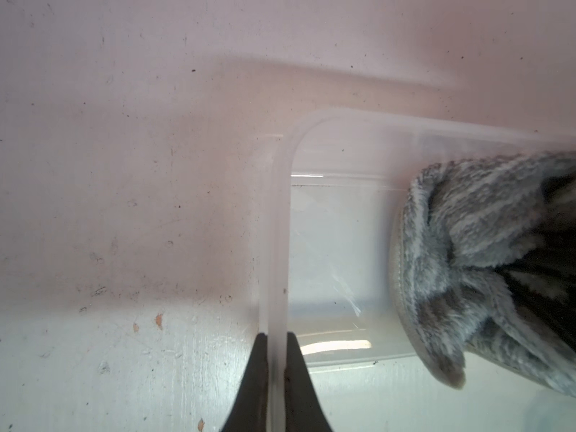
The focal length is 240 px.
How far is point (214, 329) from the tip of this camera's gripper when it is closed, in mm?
59

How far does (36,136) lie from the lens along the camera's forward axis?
11.7 cm

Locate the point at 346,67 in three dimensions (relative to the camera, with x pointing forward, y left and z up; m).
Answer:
(0.163, -0.039, 0.092)

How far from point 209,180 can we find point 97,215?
0.06m

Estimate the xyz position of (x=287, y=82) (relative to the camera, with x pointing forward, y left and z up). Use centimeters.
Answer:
(15.2, 0.1, 7.9)

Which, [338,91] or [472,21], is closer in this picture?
[338,91]

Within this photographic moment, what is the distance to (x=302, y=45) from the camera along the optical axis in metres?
0.15

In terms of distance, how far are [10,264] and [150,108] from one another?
0.339ft

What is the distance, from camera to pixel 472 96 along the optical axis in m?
0.19

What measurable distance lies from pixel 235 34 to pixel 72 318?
17.6 centimetres

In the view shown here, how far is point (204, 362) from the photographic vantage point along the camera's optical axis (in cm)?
13.8

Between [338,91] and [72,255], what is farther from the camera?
[338,91]

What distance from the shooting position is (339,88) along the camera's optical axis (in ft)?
0.53

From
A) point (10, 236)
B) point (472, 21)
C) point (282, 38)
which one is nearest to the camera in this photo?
point (10, 236)

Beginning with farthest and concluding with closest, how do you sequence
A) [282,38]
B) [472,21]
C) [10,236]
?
[472,21] > [282,38] > [10,236]

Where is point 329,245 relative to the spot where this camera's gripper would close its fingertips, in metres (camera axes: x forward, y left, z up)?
(0.055, -0.031, 0.032)

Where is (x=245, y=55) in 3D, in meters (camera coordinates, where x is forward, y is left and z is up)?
(0.146, 0.026, 0.092)

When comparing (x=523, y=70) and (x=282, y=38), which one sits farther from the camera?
(x=523, y=70)

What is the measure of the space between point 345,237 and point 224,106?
0.10 m

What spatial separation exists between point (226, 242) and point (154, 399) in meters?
0.09

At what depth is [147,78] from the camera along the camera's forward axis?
0.13 meters

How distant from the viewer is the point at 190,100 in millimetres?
137

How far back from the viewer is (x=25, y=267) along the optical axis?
4.53 inches

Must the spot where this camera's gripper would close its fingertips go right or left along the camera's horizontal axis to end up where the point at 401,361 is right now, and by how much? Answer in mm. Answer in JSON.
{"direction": "right", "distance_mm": 82}

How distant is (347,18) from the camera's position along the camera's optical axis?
164mm

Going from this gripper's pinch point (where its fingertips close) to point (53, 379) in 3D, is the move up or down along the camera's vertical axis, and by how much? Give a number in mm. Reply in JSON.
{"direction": "down", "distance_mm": 30}

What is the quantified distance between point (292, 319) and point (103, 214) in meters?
0.12
